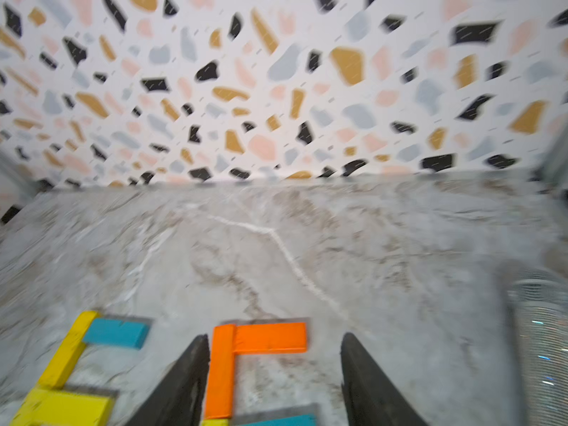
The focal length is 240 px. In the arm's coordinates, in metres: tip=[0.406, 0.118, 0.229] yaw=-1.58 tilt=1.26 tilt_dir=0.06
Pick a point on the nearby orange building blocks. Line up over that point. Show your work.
Nearby orange building blocks: pixel (219, 368)
Spot straight below the gripper: (316, 423)
Gap right in the picture ≈ -0.106 m
Gap up in the picture ≈ 0.045 m
Picture right, in the arm's axes = (cos(yaw), sin(yaw)) = (cos(-1.58), sin(-1.58)) = (-0.009, -1.000)
Picture up, in the arm's axes = (-sin(yaw), cos(yaw)) = (1.000, -0.009)
Move = gap right * picture right + gap up * picture up = -0.106 * (-0.009, -1.000) + 0.045 * (1.000, -0.009) = (0.046, 0.106) m
New position = tip + move = (0.406, 0.118) + (0.046, 0.106) = (0.452, 0.224) m
Length of the move = sqrt(0.046^2 + 0.106^2) = 0.116 m
Already lined up (within 0.02 m)? 0.116 >= 0.02, so no
